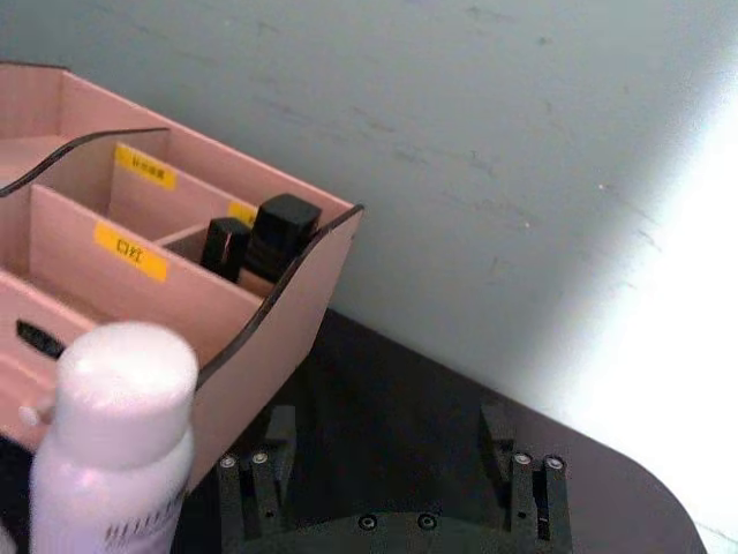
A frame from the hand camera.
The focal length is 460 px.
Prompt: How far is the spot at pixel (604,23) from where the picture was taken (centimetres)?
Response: It's about 32.3 centimetres away.

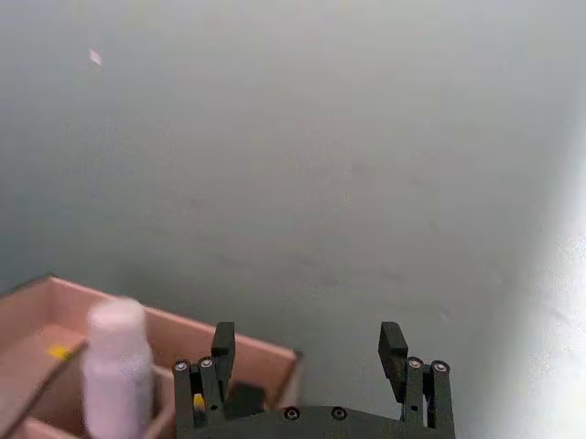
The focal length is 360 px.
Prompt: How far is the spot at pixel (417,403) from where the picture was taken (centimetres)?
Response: It's about 11.8 centimetres away.

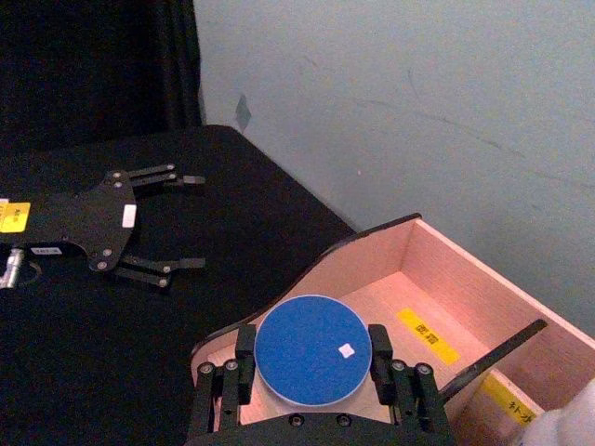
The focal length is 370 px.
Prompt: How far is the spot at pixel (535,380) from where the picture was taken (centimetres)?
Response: It's about 22.8 centimetres away.

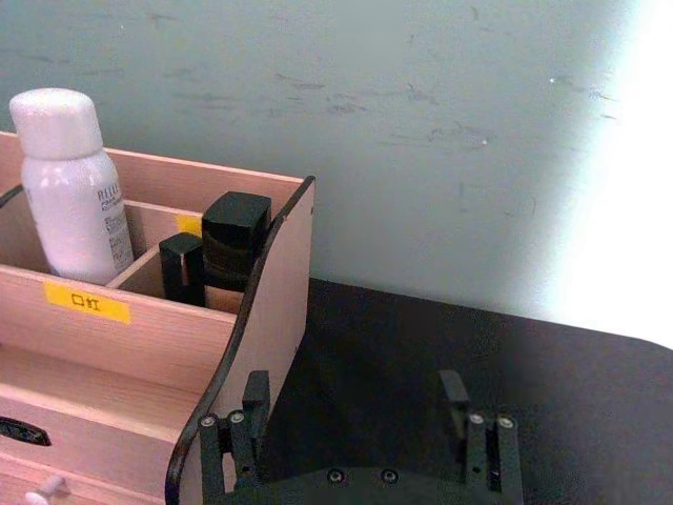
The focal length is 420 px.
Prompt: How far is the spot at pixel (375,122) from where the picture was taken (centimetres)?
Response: It's about 34.8 centimetres away.

